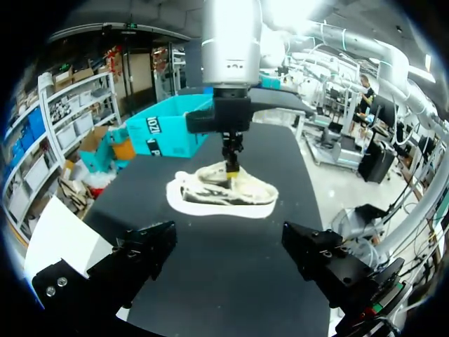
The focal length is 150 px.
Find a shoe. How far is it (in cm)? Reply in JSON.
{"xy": [201, 193], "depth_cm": 30.4}
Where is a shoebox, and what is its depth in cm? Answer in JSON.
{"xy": [158, 131], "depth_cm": 46.4}
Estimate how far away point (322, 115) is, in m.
2.573
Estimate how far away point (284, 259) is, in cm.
24.7
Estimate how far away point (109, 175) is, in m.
1.264
